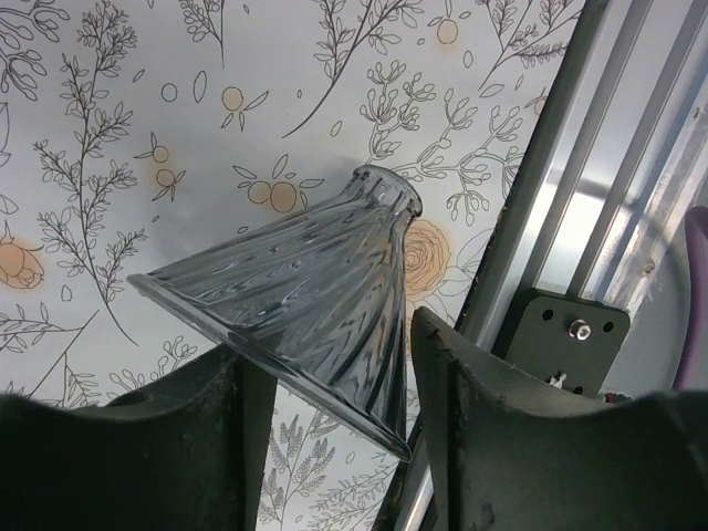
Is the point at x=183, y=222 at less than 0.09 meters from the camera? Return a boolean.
false
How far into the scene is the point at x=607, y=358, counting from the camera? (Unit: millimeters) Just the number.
234
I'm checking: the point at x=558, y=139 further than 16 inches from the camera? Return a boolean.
false
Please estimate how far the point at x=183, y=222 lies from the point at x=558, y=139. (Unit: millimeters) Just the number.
170
